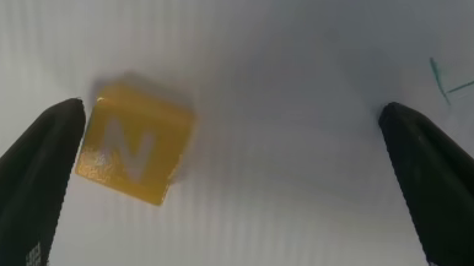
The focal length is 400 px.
Before I do anything, I need to know how wide the block at (138, 134) is.
1) 29 mm
2) 41 mm
3) 82 mm
4) 58 mm
=> 1
